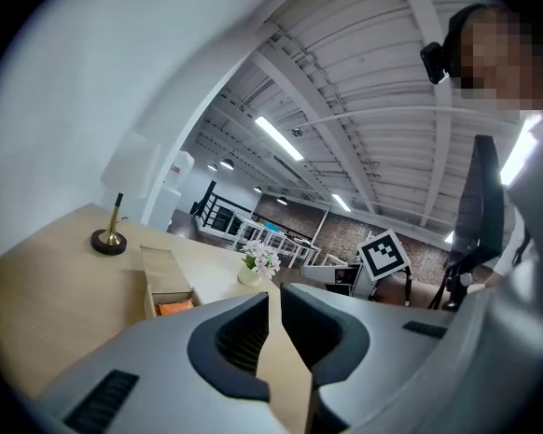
The orange tissue pack near (x=174, y=307) and the spot at pixel (x=210, y=196): which is further from the camera? Answer in JSON.
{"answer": "spot at pixel (x=210, y=196)"}
dist the orange tissue pack near (x=174, y=307) to the spot at pixel (x=309, y=210)? (in m) Answer in JSON.
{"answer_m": 4.57}
Give me the range from the camera to the container near (x=165, y=277). (in m) Answer in JSON.
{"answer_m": 0.30}
how far away is the spot at pixel (x=159, y=220) from the camera in this shot
(in m) Answer in JSON.
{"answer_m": 1.34}
Which is at less depth: the spot at pixel (x=203, y=104) or the spot at pixel (x=199, y=194)? Answer in JSON.
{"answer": "spot at pixel (x=203, y=104)"}
what depth is the spot at pixel (x=309, y=210) at
(in m) Answer in JSON.
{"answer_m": 4.54}
Could you estimate how far the spot at pixel (x=204, y=139) is from the camera? (in m) Answer in JSON.
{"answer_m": 4.06}
Calculate the distance from the container near (x=165, y=277) to the spot at pixel (x=203, y=104). (in m) Answer in JSON.
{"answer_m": 1.27}
